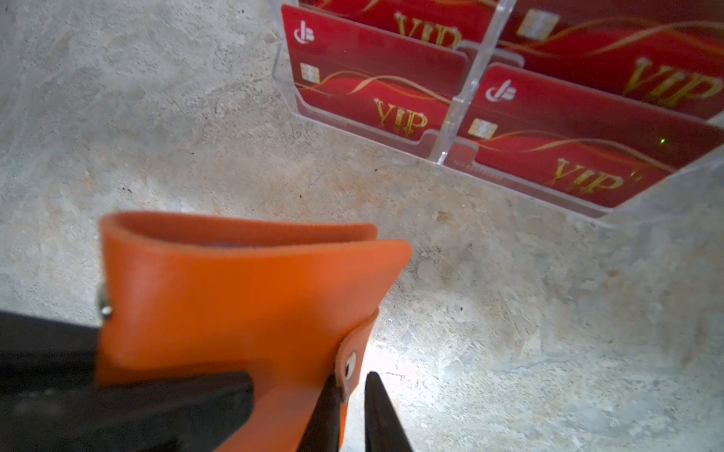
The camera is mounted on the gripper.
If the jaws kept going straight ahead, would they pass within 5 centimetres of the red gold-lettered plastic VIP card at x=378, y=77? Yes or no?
no
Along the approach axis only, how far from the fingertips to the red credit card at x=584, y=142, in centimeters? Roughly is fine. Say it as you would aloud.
five centimetres
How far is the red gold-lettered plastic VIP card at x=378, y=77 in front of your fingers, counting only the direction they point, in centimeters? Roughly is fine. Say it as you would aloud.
eight centimetres
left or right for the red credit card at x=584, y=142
right
